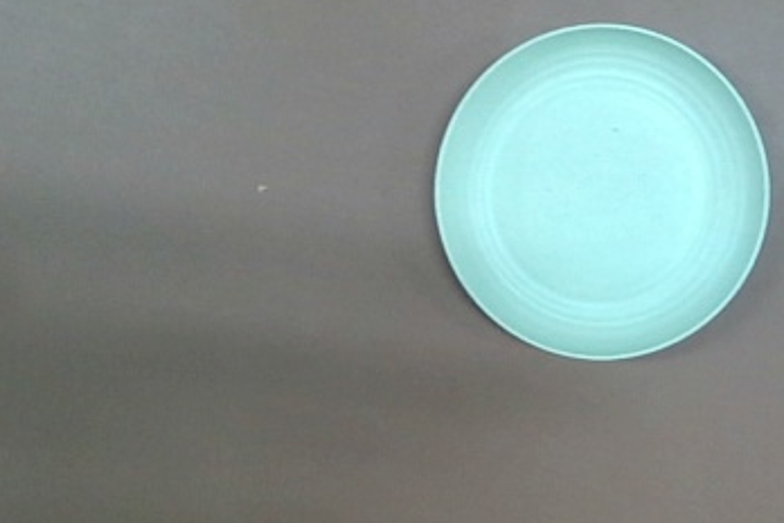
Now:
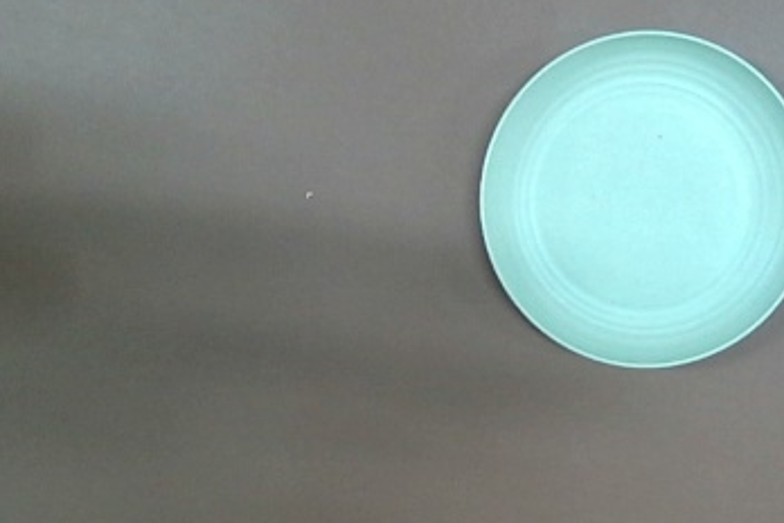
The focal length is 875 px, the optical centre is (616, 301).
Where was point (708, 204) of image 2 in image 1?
[664, 196]
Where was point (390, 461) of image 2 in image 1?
[348, 457]
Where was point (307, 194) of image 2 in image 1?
[260, 189]
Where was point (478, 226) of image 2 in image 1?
[434, 220]
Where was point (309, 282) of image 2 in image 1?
[263, 278]
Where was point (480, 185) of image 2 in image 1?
[435, 179]
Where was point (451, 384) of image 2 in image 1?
[409, 379]
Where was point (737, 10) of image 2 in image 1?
[691, 3]
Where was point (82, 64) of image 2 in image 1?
[24, 56]
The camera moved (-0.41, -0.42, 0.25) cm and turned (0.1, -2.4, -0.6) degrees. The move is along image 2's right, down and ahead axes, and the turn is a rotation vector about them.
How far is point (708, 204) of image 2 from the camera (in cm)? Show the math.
In image 1: (664, 196)
Lens distortion: small
Without the rotation = (664, 196) rotated by (-0.1, 2.4, 0.6) degrees = (702, 198)
Parallax in x = 702 - 708 = -6 px, too small to triangulate
Estimated depth: about 60.3 cm
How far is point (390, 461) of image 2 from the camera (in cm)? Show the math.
In image 1: (348, 457)
Lens distortion: small
Without the rotation = (348, 457) rotated by (-0.1, 2.4, 0.6) degrees = (386, 454)
Parallax in y = 454 - 461 = -7 px, too small to triangulate
Estimated depth: about 64.1 cm
